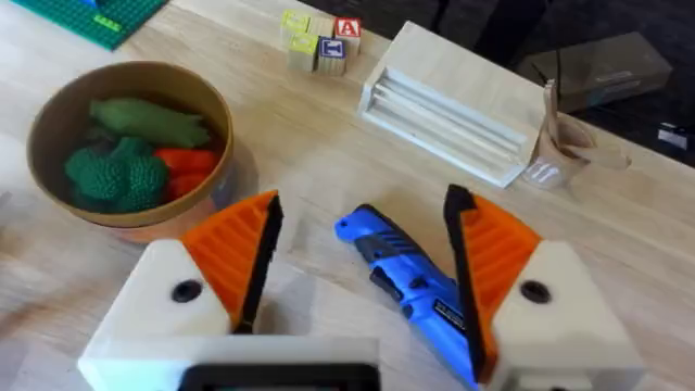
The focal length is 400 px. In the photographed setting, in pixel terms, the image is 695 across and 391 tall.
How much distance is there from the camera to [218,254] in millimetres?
136

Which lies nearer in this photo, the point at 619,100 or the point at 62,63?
the point at 62,63

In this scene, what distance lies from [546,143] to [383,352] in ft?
0.902

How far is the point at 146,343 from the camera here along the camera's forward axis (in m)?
0.100

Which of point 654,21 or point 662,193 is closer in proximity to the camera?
point 662,193

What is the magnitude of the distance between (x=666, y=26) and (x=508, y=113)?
2342 millimetres

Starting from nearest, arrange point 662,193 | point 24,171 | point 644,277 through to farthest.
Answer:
point 24,171
point 644,277
point 662,193

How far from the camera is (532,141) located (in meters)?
0.429

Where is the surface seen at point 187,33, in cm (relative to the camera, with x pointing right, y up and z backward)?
(-20.6, 19.6, -49.7)

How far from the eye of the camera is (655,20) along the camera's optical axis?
2.100 metres

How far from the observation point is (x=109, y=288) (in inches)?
13.65

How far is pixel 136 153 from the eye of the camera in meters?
0.310

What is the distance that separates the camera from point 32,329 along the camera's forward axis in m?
0.324

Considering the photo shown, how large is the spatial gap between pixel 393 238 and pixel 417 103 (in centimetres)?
17.3

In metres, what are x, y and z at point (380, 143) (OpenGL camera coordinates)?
(0.033, 0.053, -0.461)

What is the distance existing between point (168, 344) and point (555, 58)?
1762 millimetres

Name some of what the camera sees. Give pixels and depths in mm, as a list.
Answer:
- blue screwdriver [407, 284]: 335 mm

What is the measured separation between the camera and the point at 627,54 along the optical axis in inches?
64.19
